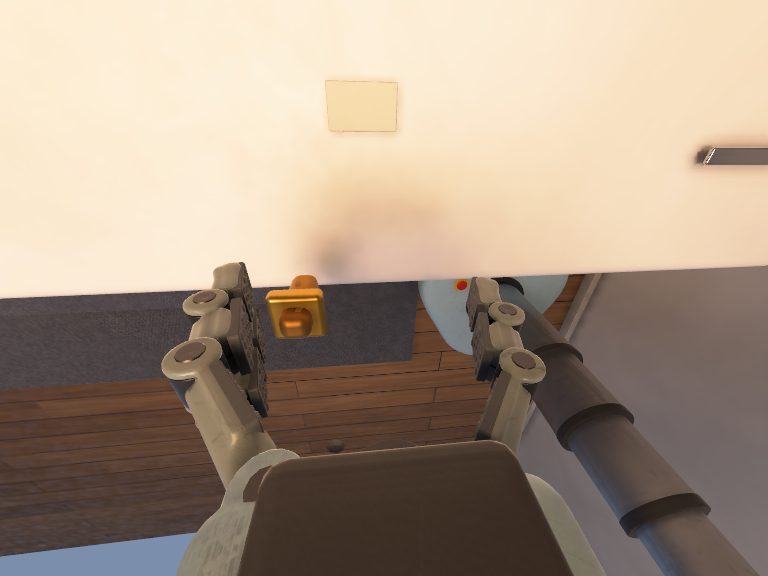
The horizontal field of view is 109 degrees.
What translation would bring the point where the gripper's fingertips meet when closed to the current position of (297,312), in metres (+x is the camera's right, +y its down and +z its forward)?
(-0.045, 0.011, 0.025)

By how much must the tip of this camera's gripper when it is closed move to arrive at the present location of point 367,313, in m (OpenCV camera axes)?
(-0.063, 0.107, 1.050)

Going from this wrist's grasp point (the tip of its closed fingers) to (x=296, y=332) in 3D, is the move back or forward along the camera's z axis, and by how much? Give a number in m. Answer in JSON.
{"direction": "forward", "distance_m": 0.025}

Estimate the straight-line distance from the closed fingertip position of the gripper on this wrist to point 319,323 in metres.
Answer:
0.055

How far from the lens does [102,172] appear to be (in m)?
0.201

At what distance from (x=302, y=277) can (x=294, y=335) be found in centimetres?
5.3

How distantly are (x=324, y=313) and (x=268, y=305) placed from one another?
0.116 feet

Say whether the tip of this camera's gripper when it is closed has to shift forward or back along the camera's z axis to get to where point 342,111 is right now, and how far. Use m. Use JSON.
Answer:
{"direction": "forward", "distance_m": 0.049}

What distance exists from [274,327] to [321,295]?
40 mm

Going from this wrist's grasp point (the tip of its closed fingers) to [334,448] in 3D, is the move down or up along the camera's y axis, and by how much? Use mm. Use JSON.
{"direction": "down", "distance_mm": 17}

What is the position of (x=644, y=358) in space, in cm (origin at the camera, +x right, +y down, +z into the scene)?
(97.8, 26.5, 102.4)

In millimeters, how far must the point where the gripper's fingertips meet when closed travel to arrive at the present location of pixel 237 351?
70

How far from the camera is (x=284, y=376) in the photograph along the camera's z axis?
4.513ft

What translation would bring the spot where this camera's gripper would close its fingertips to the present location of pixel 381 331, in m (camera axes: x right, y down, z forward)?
(-0.002, 0.197, 1.113)

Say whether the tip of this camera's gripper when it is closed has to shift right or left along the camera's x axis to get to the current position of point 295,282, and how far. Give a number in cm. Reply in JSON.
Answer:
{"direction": "left", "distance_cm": 5.6}

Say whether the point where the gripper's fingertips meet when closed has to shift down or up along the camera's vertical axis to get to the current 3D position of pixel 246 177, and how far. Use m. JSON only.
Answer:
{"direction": "up", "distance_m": 0.091}

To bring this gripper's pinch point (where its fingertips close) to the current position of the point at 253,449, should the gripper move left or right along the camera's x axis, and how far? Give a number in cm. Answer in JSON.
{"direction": "left", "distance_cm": 2.0}

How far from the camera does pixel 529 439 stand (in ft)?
5.774

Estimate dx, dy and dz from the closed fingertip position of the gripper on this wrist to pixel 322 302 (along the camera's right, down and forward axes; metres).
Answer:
(-0.031, 0.005, 0.032)

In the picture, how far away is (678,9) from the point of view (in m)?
0.186
